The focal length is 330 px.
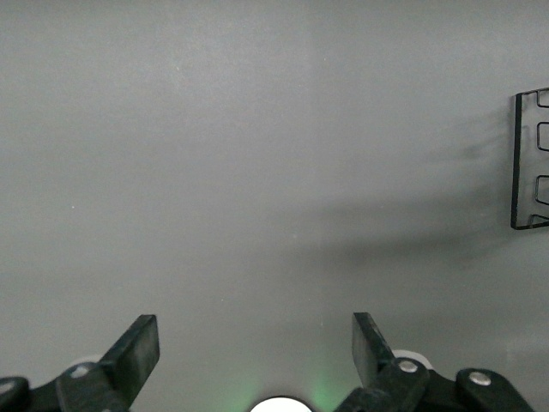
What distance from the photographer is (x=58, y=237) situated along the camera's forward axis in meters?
0.589

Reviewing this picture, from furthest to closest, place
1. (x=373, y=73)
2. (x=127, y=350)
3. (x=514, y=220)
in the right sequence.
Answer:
(x=514, y=220)
(x=373, y=73)
(x=127, y=350)

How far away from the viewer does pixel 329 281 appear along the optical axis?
60.1 centimetres

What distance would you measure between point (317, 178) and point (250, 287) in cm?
23.3

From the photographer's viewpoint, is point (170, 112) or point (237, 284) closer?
point (170, 112)

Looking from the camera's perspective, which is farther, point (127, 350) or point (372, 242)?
point (372, 242)

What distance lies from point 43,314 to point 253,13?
2.153 feet

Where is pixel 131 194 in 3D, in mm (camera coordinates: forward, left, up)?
(567, 249, 26)

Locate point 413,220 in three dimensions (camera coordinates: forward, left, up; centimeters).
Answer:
(57.1, -23.5, -1.8)

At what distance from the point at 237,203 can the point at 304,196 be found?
0.114 m

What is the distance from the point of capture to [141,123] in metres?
0.537

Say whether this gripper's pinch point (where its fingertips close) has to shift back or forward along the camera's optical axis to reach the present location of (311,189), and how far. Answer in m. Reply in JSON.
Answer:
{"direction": "forward", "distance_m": 0.395}

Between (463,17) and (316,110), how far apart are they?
0.834ft

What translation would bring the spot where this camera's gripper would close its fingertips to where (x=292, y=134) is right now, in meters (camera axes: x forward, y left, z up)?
(0.373, -0.036, 0.184)

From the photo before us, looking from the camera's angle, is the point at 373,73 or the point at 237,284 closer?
the point at 373,73

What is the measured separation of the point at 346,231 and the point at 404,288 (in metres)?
0.155

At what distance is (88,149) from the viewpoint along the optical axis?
21.61 inches

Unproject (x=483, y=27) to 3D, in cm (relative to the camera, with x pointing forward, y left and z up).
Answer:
(49.5, -30.9, 27.3)

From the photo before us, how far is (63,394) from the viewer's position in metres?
0.095

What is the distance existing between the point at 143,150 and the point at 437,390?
54.5 centimetres

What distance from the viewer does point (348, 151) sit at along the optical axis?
1.782 ft

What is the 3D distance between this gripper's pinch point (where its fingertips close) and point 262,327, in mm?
491

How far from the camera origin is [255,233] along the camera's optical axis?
581mm

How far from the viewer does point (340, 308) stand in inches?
24.19

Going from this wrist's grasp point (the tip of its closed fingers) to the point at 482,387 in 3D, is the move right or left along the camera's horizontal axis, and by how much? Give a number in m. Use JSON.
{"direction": "right", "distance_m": 0.068}

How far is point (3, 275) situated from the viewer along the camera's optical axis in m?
0.609

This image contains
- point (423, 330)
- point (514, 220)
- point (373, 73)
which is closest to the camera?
point (373, 73)
